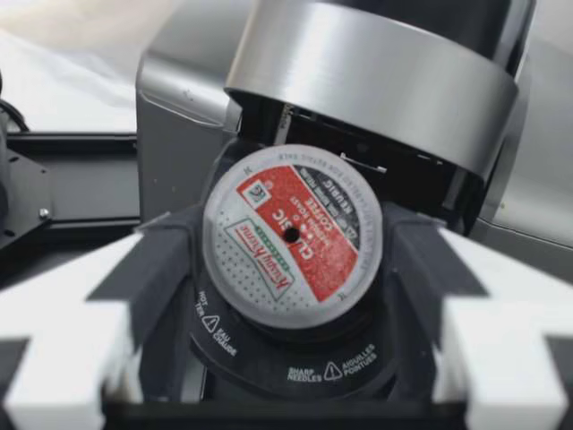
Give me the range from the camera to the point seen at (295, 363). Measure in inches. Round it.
8 in
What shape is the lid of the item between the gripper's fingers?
Round
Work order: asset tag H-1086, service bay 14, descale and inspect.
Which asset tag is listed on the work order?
The asset tag listed is H-1086.
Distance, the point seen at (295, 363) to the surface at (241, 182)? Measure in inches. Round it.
4 in
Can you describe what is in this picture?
A gripper holds a used Krispy Kreme coffee pod with a hole in its lid in front of an open black and silver coffee machine.
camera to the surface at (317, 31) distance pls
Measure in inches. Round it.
6 in
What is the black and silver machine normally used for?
Brewing coffee
